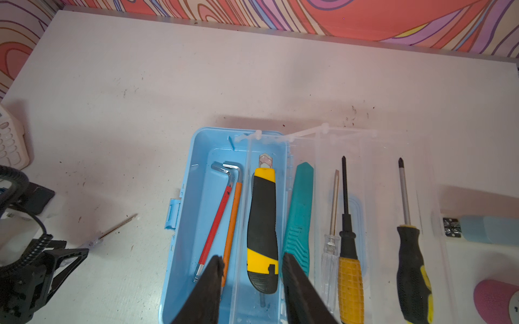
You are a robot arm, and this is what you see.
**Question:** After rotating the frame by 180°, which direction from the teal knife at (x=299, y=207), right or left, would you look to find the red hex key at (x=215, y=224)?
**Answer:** Right

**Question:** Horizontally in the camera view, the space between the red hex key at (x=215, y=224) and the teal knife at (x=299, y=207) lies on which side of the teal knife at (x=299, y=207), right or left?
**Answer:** Left

